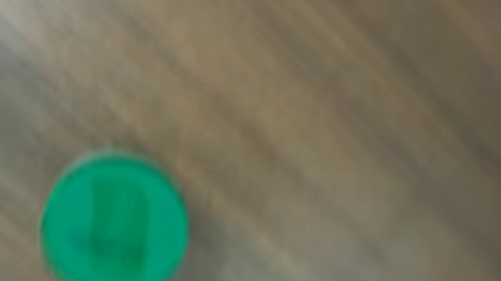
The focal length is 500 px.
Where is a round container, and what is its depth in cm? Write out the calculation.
Location: (113, 223)
Opposite edges: (46, 204), (184, 250)
Size in pixels = sqrt((184 - 46)^2 + (250 - 204)^2) = 145 px
True size: about 8.3 cm
Distance from the camera = focal length * true size / size in pixels = 500 * 8.3 / 145 = 28.6 cm
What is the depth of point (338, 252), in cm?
33.8
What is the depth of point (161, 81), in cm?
30.3
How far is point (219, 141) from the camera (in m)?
0.31
